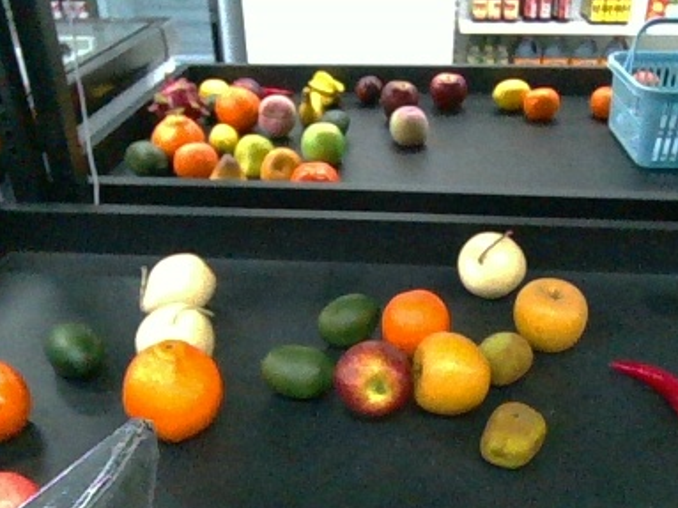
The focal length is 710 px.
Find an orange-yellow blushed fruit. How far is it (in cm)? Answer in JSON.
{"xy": [551, 308], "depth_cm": 84.5}
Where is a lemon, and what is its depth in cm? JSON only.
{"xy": [508, 94], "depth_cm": 202.0}
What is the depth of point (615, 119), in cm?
175.1
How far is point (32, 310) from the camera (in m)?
0.939
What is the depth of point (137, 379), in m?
0.693
